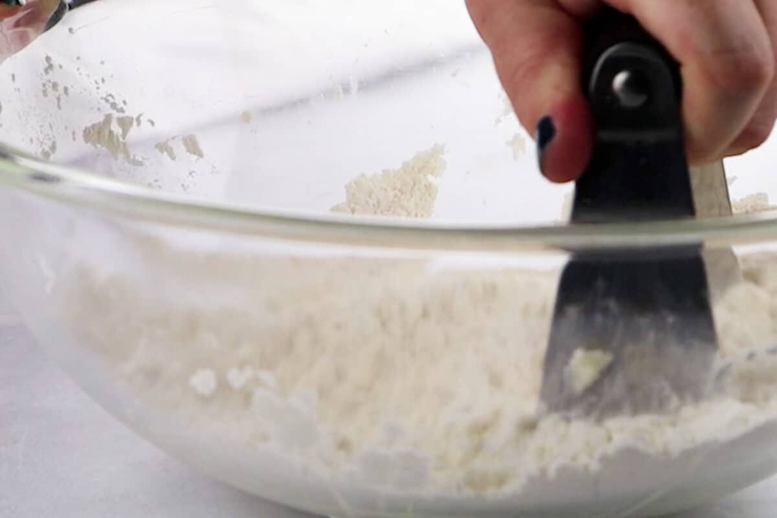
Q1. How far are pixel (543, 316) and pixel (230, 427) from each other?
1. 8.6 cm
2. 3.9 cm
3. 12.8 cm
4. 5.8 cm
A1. 1

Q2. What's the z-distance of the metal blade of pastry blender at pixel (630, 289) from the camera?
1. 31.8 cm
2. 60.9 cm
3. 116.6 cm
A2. 1

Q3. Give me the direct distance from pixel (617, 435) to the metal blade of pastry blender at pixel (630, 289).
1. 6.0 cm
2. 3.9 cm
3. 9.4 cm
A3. 2

